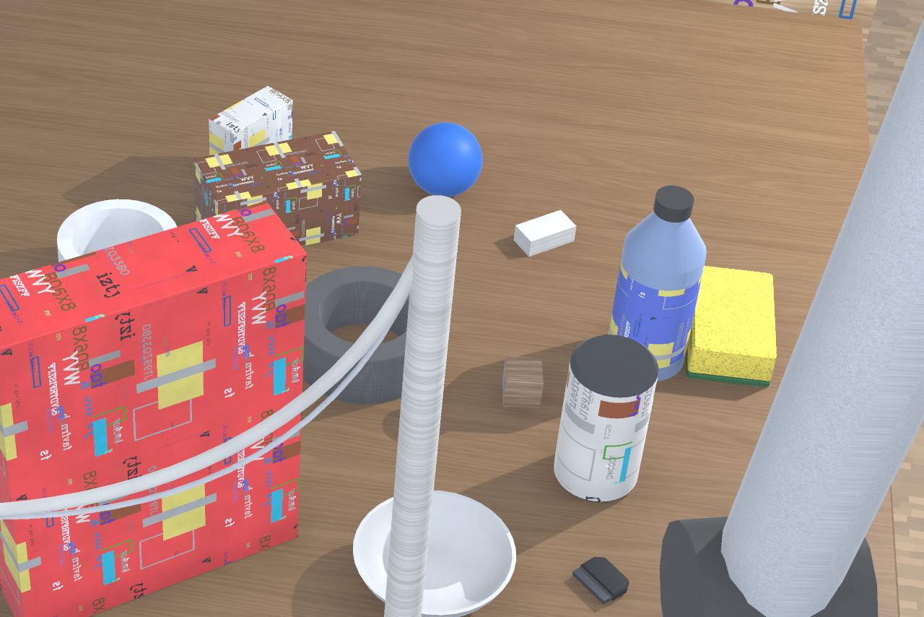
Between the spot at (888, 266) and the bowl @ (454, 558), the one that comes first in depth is the spot at (888, 266).
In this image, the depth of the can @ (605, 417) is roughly 1.46 meters.
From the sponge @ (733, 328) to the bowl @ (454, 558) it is 0.33 meters.
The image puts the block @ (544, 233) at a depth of 1.74 meters.
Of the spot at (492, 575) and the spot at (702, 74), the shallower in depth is the spot at (492, 575).
